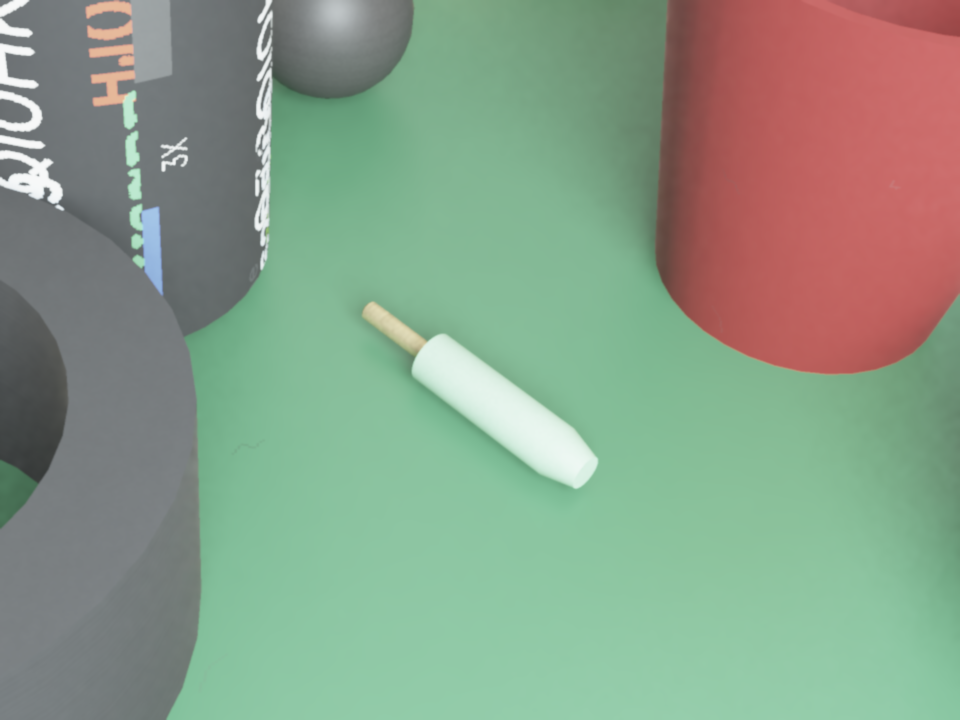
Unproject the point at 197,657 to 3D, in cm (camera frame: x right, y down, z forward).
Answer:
(-4.7, 4.9, 25.6)

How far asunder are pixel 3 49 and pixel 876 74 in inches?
5.57

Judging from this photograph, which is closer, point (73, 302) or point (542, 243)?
point (73, 302)

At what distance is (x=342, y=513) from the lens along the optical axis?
28.1 centimetres

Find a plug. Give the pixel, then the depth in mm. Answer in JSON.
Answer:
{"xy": [492, 402], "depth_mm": 291}

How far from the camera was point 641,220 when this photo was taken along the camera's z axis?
350 mm

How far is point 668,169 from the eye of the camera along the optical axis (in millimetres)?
313

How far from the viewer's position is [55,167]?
0.856 feet

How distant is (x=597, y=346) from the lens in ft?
1.046

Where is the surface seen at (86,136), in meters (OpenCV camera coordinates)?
(-0.065, -0.037, 0.257)

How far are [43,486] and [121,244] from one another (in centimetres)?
7.0

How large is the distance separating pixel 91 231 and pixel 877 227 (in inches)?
5.51

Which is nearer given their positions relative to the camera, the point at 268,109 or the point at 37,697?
the point at 37,697

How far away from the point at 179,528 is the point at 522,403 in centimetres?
8.5

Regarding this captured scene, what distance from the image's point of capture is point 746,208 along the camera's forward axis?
0.293 m

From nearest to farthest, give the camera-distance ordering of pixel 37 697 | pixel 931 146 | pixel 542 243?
pixel 37 697
pixel 931 146
pixel 542 243

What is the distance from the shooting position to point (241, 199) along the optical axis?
290mm

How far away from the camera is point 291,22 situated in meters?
0.341
